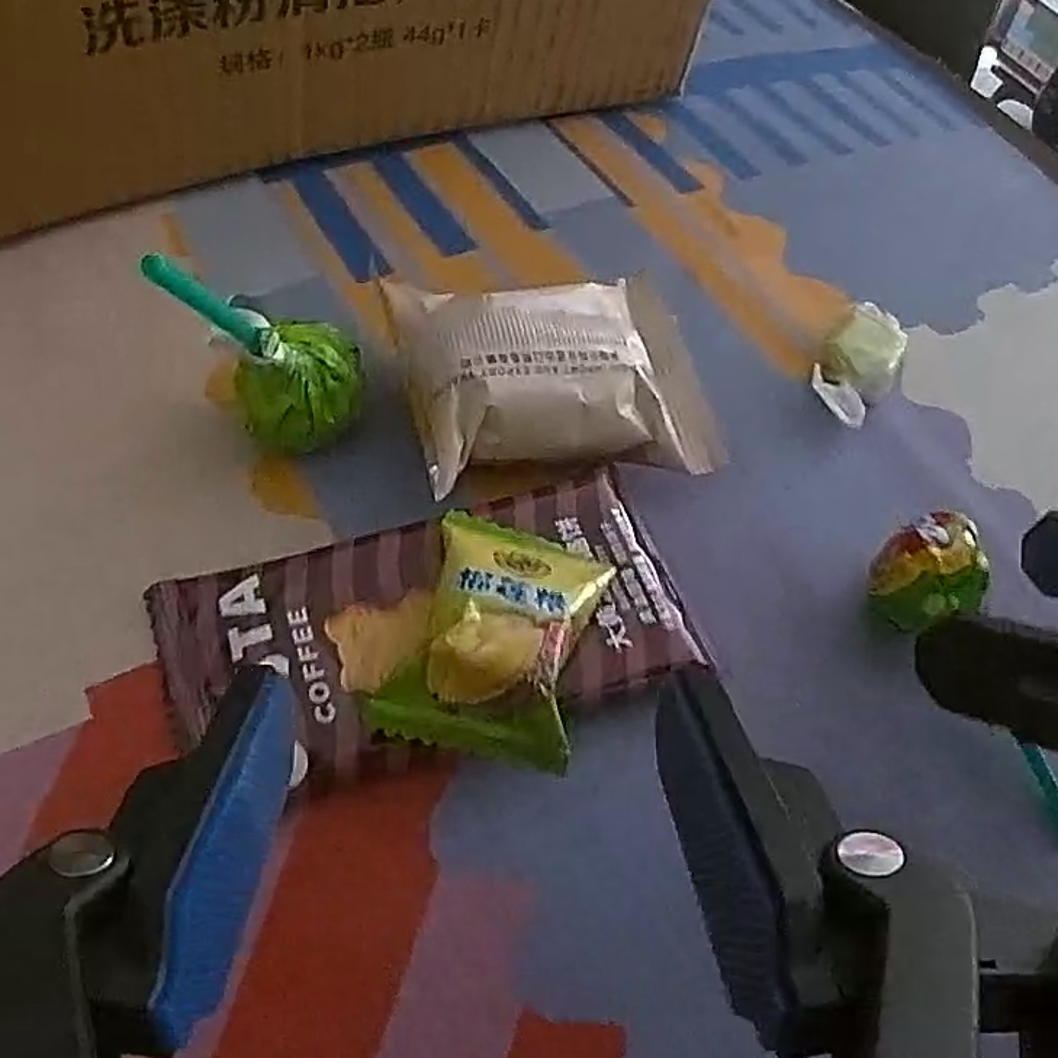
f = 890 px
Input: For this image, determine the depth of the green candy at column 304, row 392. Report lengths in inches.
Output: 6.5 inches.
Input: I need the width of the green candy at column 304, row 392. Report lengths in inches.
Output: 1.0 inches.
